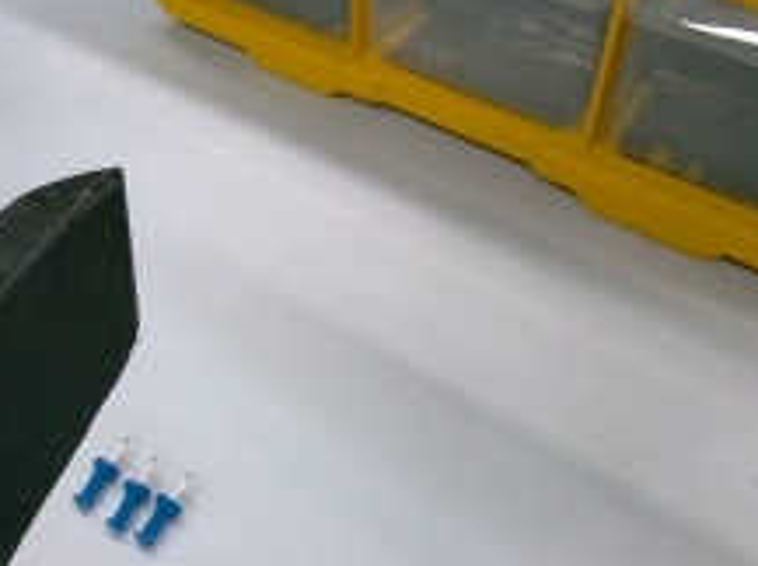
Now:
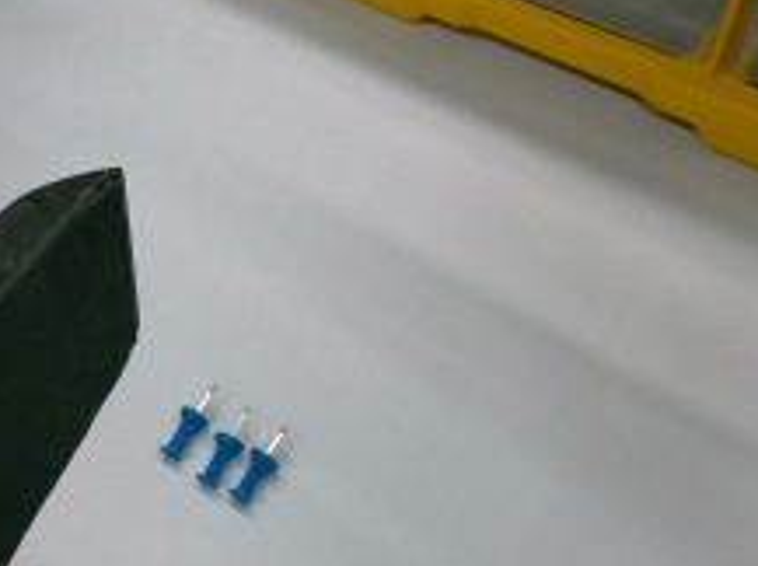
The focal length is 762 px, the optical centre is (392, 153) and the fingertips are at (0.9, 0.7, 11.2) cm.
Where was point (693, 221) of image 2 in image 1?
[571, 279]
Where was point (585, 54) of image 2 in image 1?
[480, 126]
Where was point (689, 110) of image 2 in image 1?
[570, 177]
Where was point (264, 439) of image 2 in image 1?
[170, 485]
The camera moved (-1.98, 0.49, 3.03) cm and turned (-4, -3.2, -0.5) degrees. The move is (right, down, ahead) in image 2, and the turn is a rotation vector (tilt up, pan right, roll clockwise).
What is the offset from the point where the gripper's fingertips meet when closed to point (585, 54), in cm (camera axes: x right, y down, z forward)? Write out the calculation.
Match in image 1: (480, 126)
Lens distortion: small
With the camera's turn undone = (480, 126) rotated by (4, 3.2, 0.5) degrees = (524, 73)
Parallax in x = 524 − 585 = -61 px
Pixels from centre = 524 − 392 = 132 px
Depth = (focal length × move right − pixels from centre × move ahead) ÷ parallax = (762 × (-1.98) − 132 × 3.03) ÷ (-61) = (-1508.76 − 399.96) ÷ (-61) = -1908.72 ÷ (-61) = 31.3 cm
Right of the camera = (x − centre x) × depth ÷ focal length = (585 − 392) × 31.3 ÷ 762 = 7.9 cm
Down from the camera = (y − centre y) × depth ÷ focal length = (54 − 153) × 31.3 ÷ 762 = -4.1 cm
Offset = (right, down, depth) − fingertips = (7.9, -4.1, 31.3) − (0.9, 0.7, 11.2) = (7.0, -4.8, 20.1) cm
Between the fingers? no
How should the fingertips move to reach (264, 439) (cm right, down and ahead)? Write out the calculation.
Match in image 1: (170, 485)
Lens distortion: small
With the camera's turn undone = (170, 485) rotated by (4, 3.2, 0.5) degrees = (218, 418)
Parallax in x = 218 − 264 = -46 px
Pixels from centre = 218 − 392 = -174 px
Depth = (focal length × move right − pixels from centre × move ahead) ÷ parallax = (762 × (-1.98) − (-174) × 3.03) ÷ (-46) = (-1508.76 − (-527.22)) ÷ (-46) = -981.54 ÷ (-46) = 21.3 cm
Right of the camera = (x − centre x) × depth ÷ focal length = (264 − 392) × 21.3 ÷ 762 = -3.6 cm
Down from the camera = (y − centre y) × depth ÷ focal length = (439 − 153) × 21.3 ÷ 762 = 8.0 cm
Offset = (right, down, depth) − fingertips = (-3.6, 8.0, 21.3) − (0.9, 0.7, 11.2) = (-4.5, 7.3, 10.1) cm
Between the fingers? no
